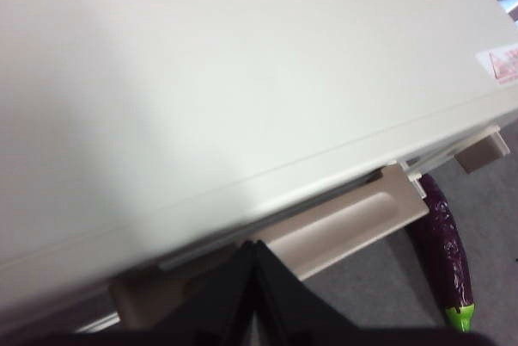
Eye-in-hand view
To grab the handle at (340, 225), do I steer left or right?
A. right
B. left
A

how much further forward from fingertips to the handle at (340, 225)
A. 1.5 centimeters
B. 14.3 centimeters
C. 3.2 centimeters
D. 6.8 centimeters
C

